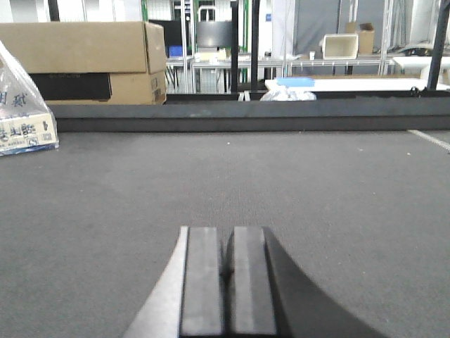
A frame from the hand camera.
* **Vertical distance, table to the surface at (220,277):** 179 mm
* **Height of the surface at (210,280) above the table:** 179 mm
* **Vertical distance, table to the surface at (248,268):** 179 mm
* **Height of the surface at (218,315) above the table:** 178 mm
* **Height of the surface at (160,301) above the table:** 178 mm
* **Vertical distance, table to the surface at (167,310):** 178 mm
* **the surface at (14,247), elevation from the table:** 0 mm
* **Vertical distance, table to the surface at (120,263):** 0 mm
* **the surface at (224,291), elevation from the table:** 178 mm
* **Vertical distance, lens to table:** 238 mm
